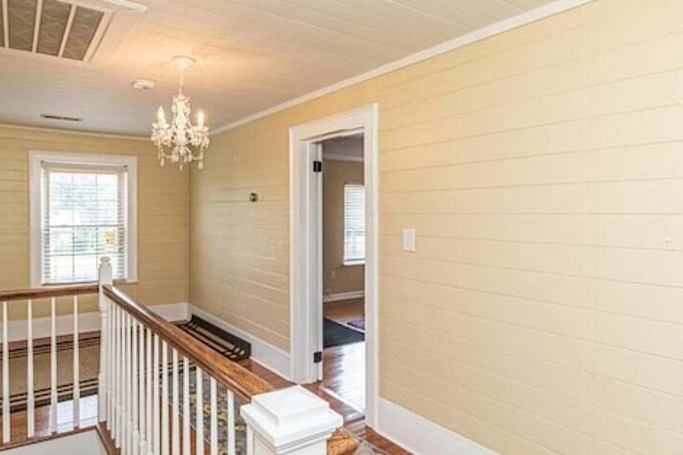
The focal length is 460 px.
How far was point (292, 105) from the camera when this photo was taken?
158 inches

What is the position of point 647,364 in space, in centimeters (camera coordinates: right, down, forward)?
(123, 56, 196)

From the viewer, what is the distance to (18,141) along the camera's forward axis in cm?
481

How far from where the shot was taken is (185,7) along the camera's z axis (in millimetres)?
2156

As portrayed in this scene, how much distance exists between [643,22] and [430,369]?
1977mm

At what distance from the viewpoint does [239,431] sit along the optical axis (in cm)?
306

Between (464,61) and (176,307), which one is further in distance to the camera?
(176,307)

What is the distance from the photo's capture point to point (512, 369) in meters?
2.40

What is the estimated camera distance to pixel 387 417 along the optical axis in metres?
3.08

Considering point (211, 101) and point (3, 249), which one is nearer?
point (211, 101)

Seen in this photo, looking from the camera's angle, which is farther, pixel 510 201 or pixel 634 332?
pixel 510 201

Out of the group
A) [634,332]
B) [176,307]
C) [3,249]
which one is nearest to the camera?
[634,332]

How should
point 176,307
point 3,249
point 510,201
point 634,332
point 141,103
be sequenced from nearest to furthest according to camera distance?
1. point 634,332
2. point 510,201
3. point 141,103
4. point 3,249
5. point 176,307

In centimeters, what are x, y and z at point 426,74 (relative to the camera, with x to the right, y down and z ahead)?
(50, -90, 286)

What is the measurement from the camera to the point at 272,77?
3.31 metres

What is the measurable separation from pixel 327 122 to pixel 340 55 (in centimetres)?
78

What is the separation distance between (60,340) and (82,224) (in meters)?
1.37

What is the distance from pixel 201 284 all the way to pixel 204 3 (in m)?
4.05

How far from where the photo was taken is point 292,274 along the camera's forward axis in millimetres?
3991

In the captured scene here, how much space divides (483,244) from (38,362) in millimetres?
4176

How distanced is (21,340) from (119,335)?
10.4ft

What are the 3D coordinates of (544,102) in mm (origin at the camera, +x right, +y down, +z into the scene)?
(948, -585, 2309)

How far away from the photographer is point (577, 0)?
7.19 feet
